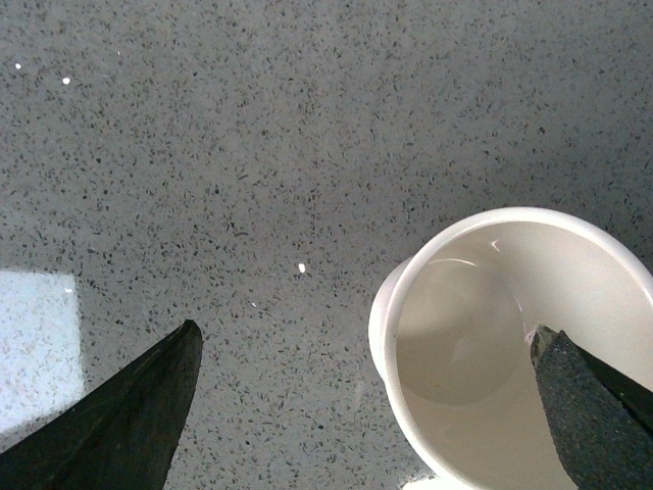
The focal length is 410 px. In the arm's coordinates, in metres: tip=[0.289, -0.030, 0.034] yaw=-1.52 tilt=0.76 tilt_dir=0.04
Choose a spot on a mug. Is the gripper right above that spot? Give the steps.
Mug: pixel (506, 271)
Going straight down, the gripper lands at: (336, 343)
Offset right in the image: about 0.083 m
Offset up in the image: about 0.037 m
Image right, in the arm's axes = (cos(yaw), sin(yaw)) = (cos(-1.52), sin(-1.52)) = (0.051, -0.999)
Image up, in the arm's axes = (-sin(yaw), cos(yaw)) = (0.999, 0.051)
Move = offset right * image right + offset up * image up = 0.083 * (0.051, -0.999) + 0.037 * (0.999, 0.051) = (0.041, -0.081) m
Goal = tip + move = (0.289, -0.030) + (0.041, -0.081) = (0.330, -0.111) m
Distance to move = sqrt(0.041^2 + (-0.081)^2) = 0.091 m
Lined up (within 0.02 m)? 0.091 >= 0.02, so no
